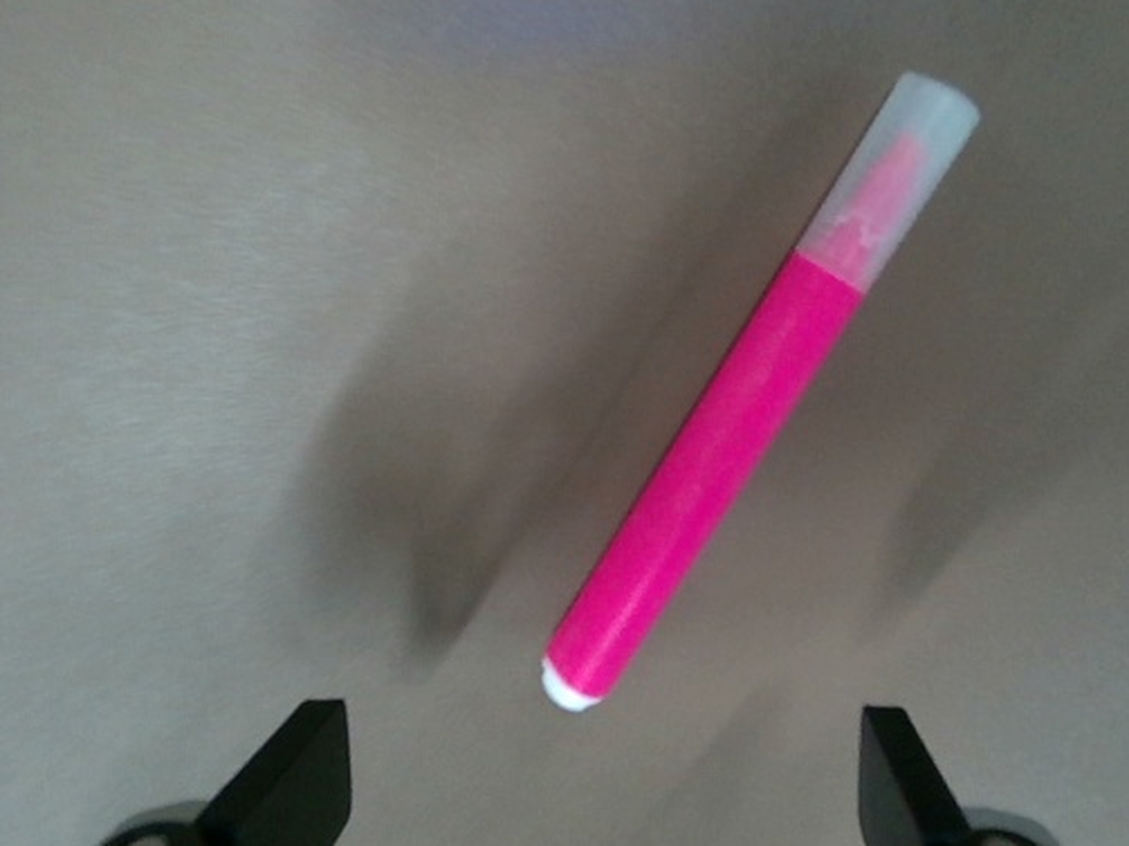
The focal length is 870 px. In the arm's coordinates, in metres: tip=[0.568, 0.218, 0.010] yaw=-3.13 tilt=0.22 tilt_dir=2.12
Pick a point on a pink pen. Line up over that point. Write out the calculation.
Pink pen: pixel (925, 120)
Going straight down, the gripper lands at: (610, 698)
Gap right in the picture ≈ 0.057 m
Gap up in the picture ≈ 0.108 m
Picture right, in the arm's axes = (cos(yaw), sin(yaw)) = (cos(-3.13), sin(-3.13)) = (-1.000, -0.012)
Picture up, in the arm's axes = (-sin(yaw), cos(yaw)) = (0.012, -1.000)
Move = gap right × picture right + gap up × picture up = 0.057 × (-1.000, -0.012) + 0.108 × (0.012, -1.000) = (-0.056, -0.109) m
New position = tip + move = (0.568, 0.218) + (-0.056, -0.109) = (0.512, 0.109) m
Distance to move = √((-0.056)² + (-0.109)²) = 0.123 m
Lined up before moving (within 0.02 m)? 0.123 ≥ 0.02, so no
